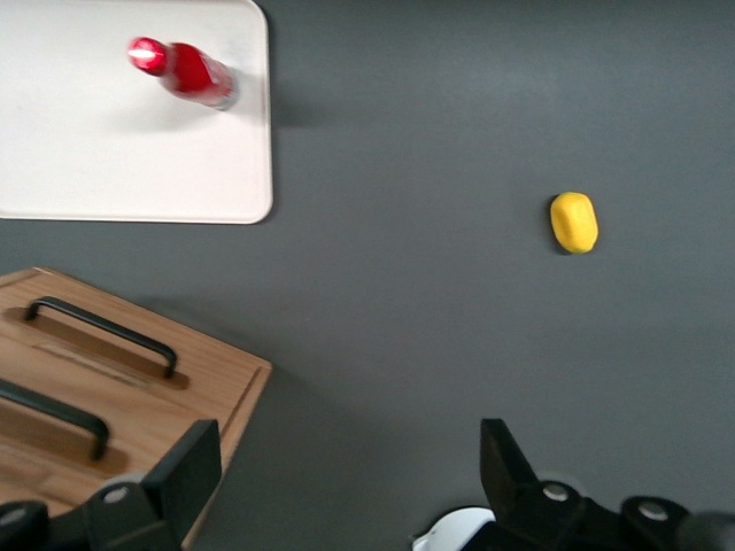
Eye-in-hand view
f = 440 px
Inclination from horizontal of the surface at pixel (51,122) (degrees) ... 1°
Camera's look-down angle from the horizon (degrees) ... 75°
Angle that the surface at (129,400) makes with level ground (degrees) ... 89°
